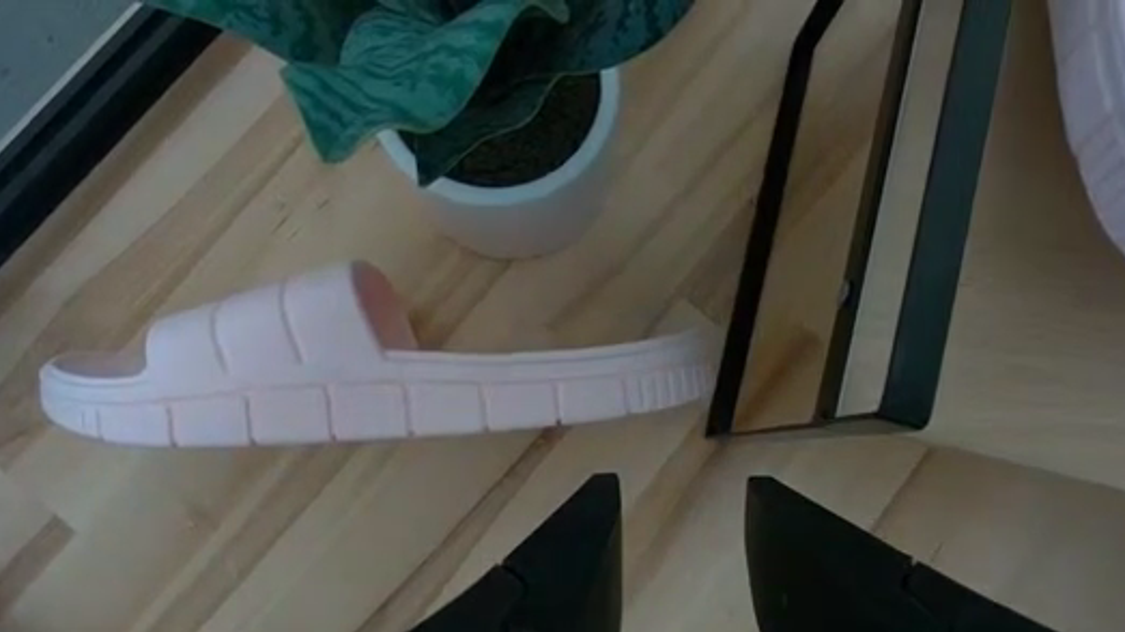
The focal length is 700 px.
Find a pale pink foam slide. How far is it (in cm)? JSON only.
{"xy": [287, 364], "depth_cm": 22.5}
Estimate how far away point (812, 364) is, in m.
0.330
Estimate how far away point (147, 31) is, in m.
0.320
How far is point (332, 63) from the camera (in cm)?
18.1
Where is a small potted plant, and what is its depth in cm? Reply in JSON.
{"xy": [474, 82], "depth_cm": 11.8}
